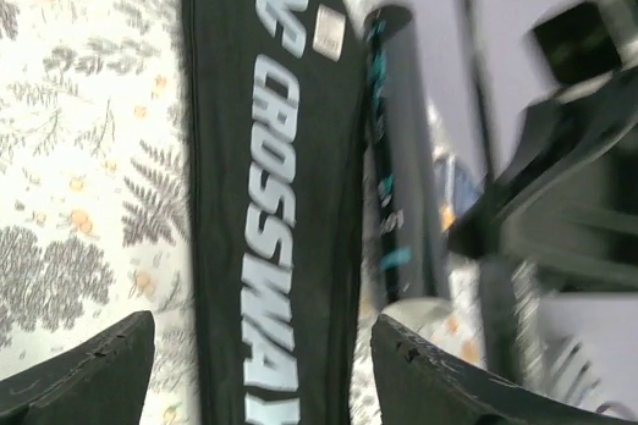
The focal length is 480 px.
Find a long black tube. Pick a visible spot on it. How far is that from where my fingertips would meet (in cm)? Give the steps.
Where the fingertips would meet: pixel (259, 325), depth ≈ 14.9 cm
Long black tube: pixel (412, 241), depth ≈ 44.9 cm
Forward = object depth - fingertip depth = 44.9 - 14.9 = 30.0 cm
Right of the fingertips ≈ 14.0 cm
Down from the fingertips ≈ -4.0 cm
Total distance = √(forward² + right² + down²) = √(30.0² + 14.0² + (-4.0)²) = 33.3 cm
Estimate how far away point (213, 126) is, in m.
0.41
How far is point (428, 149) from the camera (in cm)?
50.9
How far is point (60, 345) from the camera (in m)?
0.29
